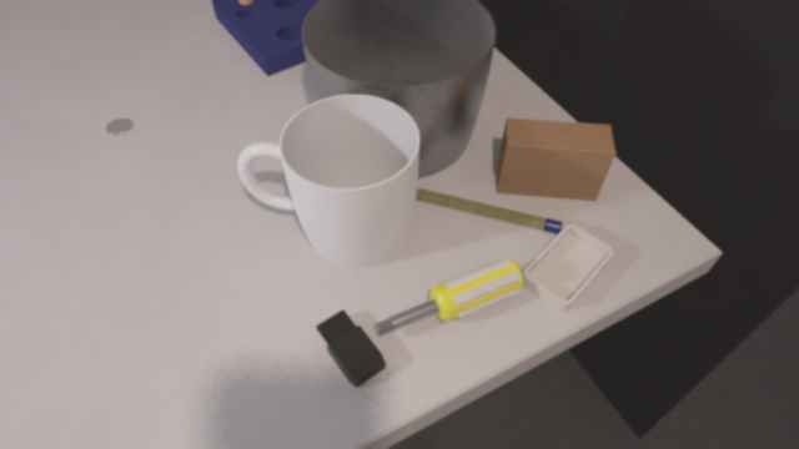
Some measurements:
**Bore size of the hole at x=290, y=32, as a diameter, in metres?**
0.028 meters

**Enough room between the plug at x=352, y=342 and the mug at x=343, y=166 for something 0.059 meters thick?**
No

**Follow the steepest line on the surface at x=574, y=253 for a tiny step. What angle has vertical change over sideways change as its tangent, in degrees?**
0°

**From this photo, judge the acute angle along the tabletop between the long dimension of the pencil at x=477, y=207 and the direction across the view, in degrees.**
18°

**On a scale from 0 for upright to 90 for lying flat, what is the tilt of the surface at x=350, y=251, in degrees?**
7°

